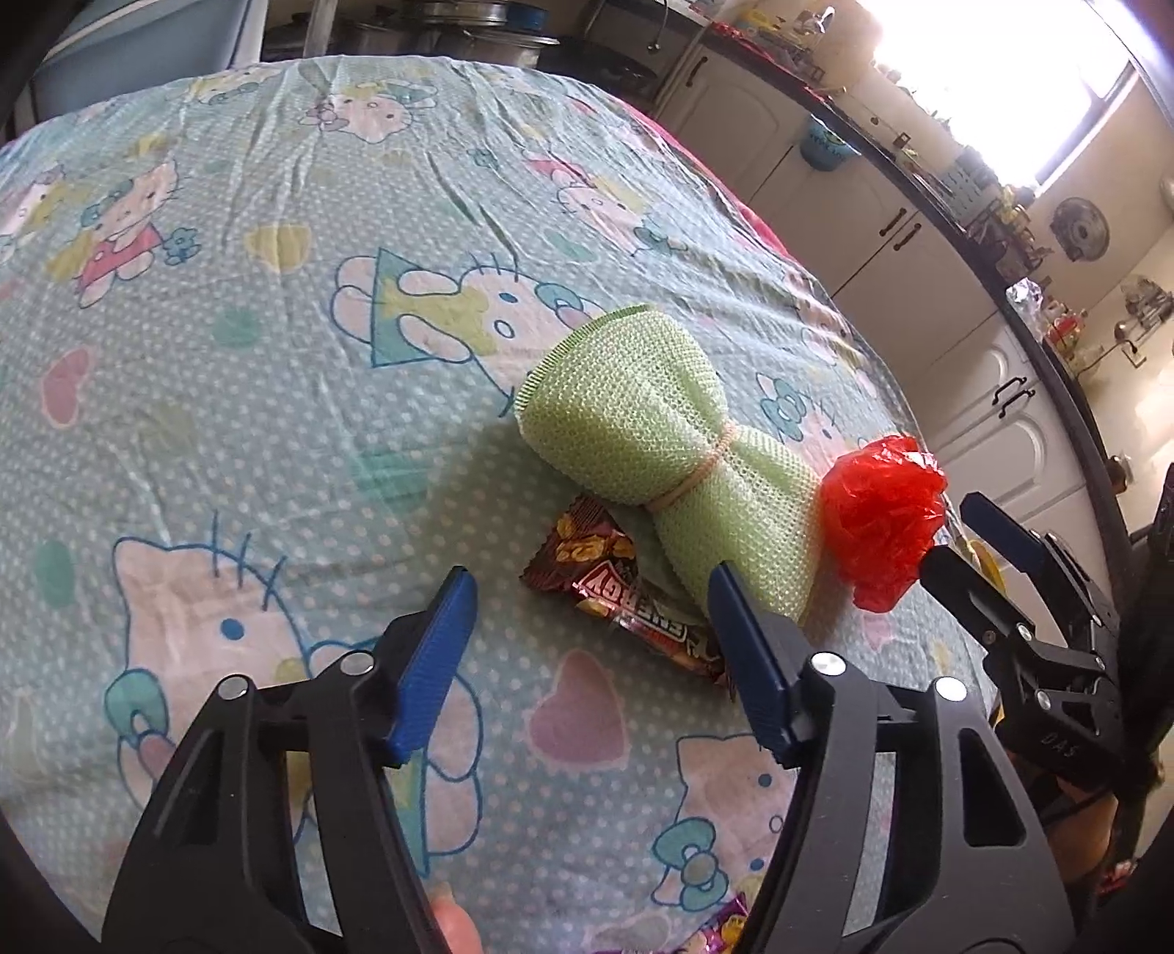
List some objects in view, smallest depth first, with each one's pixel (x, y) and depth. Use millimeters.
- brown candy bar: [587, 556]; 129 mm
- green mesh cloth: [629, 405]; 130 mm
- red plastic bag: [883, 505]; 139 mm
- blue plastic basket: [823, 150]; 887 mm
- white cabinet: [739, 126]; 1025 mm
- white cabinet: [916, 299]; 1075 mm
- white cabinet: [833, 221]; 1085 mm

